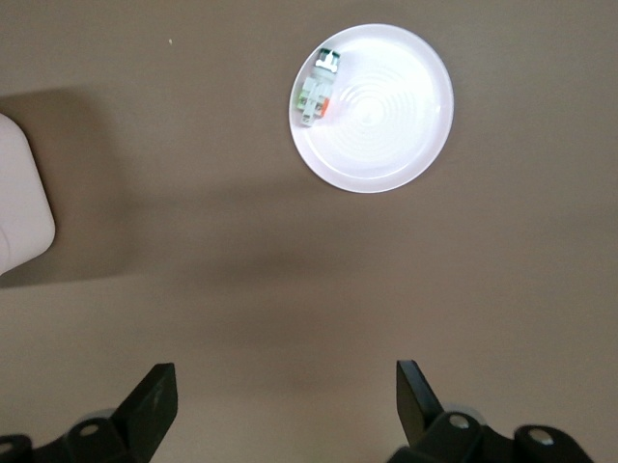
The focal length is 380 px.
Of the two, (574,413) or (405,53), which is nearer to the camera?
(405,53)

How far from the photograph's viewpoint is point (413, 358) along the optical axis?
520 millimetres

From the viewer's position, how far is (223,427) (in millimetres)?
585

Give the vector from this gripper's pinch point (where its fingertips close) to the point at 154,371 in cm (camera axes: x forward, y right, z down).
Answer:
(-2.4, -4.8, -0.8)

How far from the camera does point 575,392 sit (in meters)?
0.511

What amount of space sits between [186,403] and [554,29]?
0.691 metres

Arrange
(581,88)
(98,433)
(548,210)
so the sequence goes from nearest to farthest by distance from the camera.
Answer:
1. (98,433)
2. (581,88)
3. (548,210)

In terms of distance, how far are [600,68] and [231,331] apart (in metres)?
0.554

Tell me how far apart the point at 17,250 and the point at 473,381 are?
616 millimetres

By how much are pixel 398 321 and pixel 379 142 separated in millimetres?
241

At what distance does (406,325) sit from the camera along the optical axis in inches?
20.02

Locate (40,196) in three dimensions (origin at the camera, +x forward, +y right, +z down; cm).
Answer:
(49.0, -35.9, -4.9)

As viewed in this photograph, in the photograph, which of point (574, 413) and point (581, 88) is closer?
point (581, 88)

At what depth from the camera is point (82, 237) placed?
52.1 cm

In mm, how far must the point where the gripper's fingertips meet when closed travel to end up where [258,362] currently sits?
409

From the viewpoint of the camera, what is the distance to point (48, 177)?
0.502 m

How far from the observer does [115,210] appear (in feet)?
1.657

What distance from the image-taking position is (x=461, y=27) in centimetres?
40.8

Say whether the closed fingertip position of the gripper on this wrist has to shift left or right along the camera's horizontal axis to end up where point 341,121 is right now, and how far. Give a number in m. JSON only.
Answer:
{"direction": "right", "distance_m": 0.047}

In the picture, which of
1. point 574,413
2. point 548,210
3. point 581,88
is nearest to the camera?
point 581,88

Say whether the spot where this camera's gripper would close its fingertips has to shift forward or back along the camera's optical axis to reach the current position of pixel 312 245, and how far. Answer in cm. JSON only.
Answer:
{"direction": "forward", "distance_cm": 32.7}

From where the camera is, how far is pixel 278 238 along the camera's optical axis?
49.3 cm

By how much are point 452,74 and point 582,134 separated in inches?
6.50

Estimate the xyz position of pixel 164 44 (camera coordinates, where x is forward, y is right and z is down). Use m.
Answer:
(0.442, -0.175, -0.225)

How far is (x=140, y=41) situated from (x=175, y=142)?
0.400 ft

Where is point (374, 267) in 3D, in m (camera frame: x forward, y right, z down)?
(0.491, 0.083, 0.045)

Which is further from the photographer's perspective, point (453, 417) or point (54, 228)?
point (54, 228)
